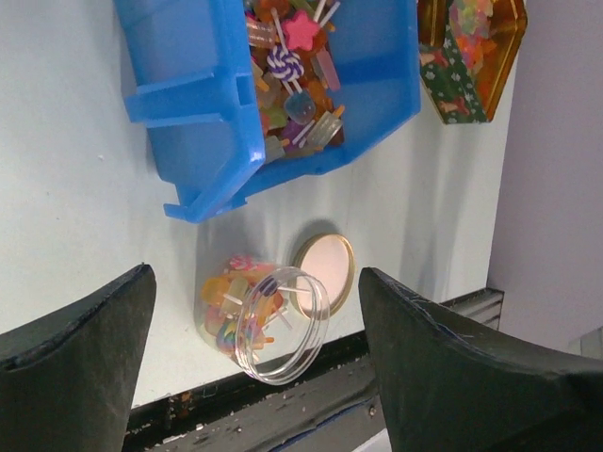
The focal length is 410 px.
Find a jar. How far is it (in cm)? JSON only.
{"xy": [253, 325], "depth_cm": 28.9}
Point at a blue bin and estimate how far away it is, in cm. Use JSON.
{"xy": [192, 104], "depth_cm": 18.9}
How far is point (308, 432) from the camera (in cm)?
42.1
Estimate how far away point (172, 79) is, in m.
0.194
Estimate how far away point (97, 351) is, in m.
0.097
